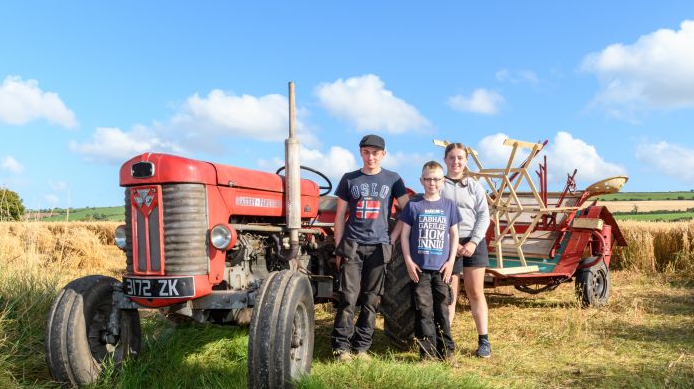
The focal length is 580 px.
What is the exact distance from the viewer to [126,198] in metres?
3.91

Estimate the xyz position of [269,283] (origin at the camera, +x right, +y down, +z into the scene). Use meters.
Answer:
(-0.48, 0.55, 3.59)

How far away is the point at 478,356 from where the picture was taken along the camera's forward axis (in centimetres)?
490

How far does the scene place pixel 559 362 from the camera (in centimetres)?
491

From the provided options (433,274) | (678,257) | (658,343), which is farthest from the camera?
(678,257)

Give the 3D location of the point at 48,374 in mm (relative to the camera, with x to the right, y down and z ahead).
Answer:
(-2323, 1401, 4487)

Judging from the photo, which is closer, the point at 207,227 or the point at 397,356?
the point at 207,227

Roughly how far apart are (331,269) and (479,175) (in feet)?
9.51

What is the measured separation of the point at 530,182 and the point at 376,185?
132 inches

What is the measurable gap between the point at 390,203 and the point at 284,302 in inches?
56.6

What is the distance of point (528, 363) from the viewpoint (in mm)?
4842

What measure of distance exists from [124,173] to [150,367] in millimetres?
1506

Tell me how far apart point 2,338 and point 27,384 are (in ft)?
2.48

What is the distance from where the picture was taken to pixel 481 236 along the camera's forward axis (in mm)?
4558

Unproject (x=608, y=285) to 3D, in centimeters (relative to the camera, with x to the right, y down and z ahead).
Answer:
(342, 119, 753)

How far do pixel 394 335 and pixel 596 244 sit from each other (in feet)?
13.0

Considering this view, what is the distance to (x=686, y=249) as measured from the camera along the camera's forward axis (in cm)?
1125

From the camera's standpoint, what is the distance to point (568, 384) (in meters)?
4.35

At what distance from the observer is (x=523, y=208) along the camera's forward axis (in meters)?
7.24

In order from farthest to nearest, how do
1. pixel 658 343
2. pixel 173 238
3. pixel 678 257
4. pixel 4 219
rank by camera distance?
pixel 678 257 → pixel 4 219 → pixel 658 343 → pixel 173 238

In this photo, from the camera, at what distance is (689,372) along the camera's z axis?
459 cm

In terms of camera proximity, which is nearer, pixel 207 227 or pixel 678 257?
pixel 207 227

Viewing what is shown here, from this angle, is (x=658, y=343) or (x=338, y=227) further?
(x=658, y=343)
